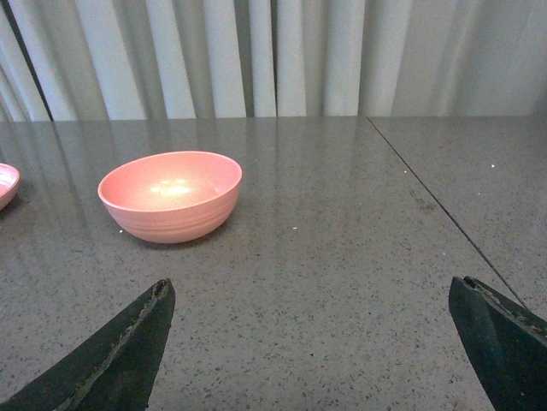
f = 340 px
Prompt: Give the pixel coordinates of a bowl. It may not be in the frame, in which case answer None.
Response: [170, 196]

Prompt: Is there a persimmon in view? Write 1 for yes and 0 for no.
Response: 0

